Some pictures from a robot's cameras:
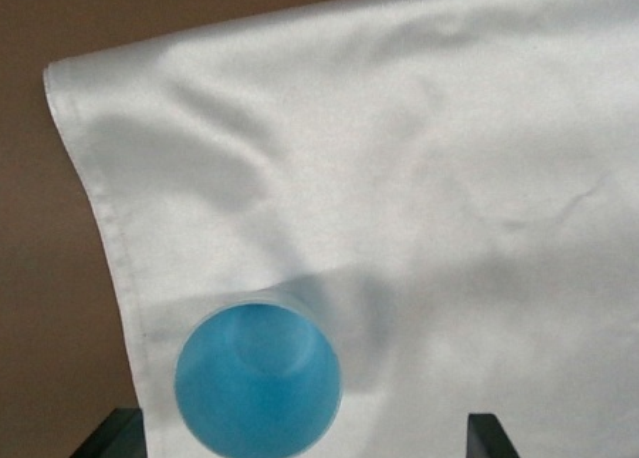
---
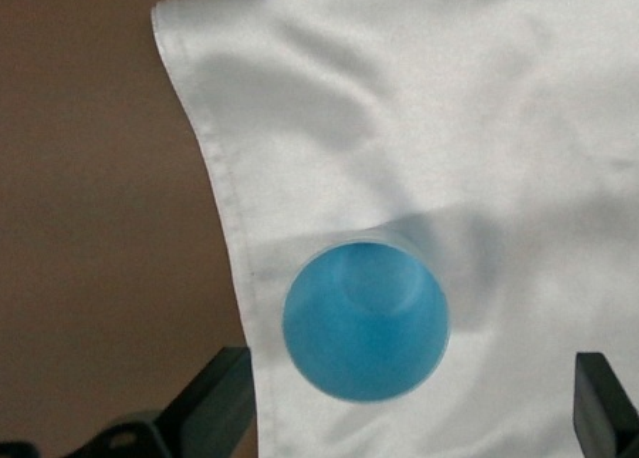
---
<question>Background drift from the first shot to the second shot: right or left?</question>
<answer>Right</answer>
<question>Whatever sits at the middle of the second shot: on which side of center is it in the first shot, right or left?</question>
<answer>Left</answer>
